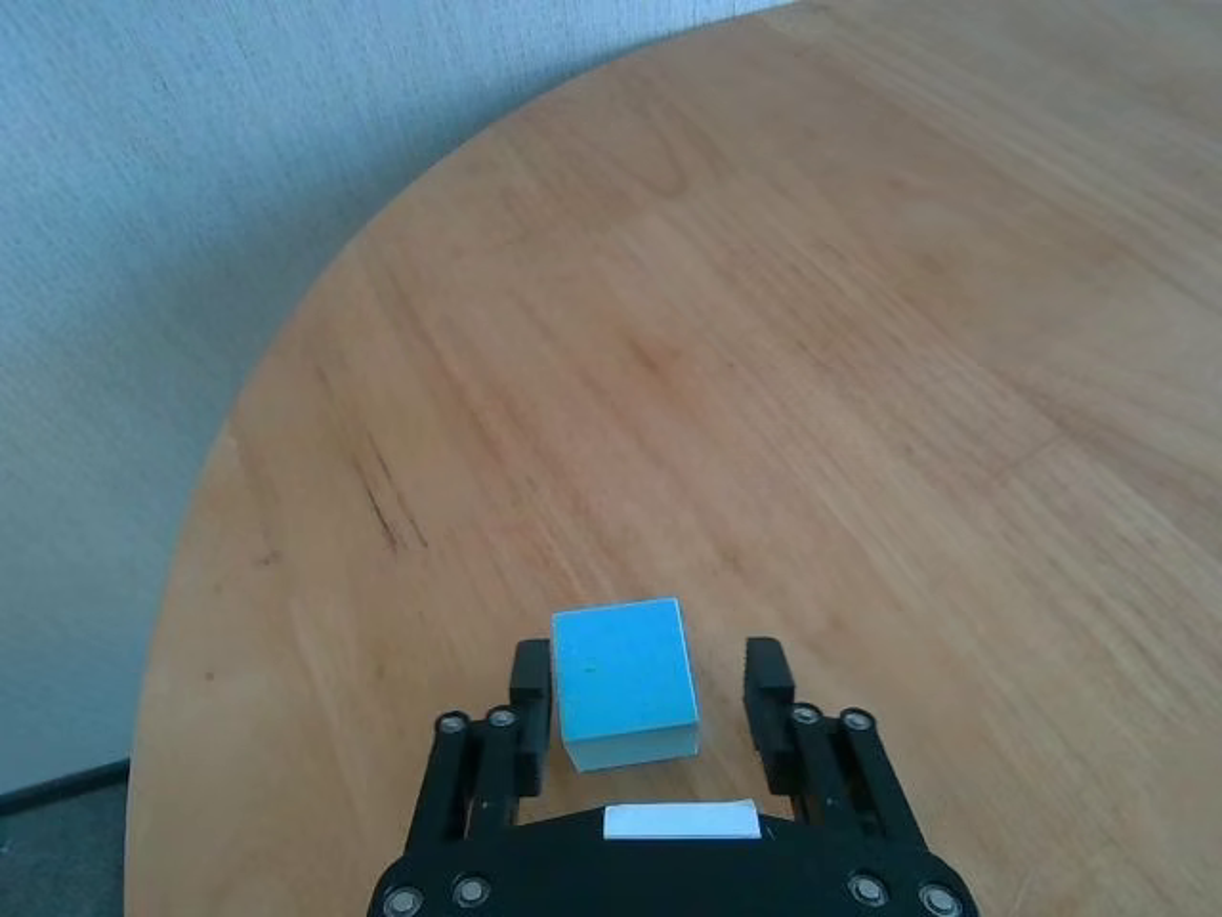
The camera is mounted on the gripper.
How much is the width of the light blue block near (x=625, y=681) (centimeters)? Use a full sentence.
Measured across, the light blue block near (x=625, y=681) comes to 3.1 centimeters.
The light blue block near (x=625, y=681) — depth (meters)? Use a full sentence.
From the viewpoint of this photo, the light blue block near (x=625, y=681) is 0.167 meters away.
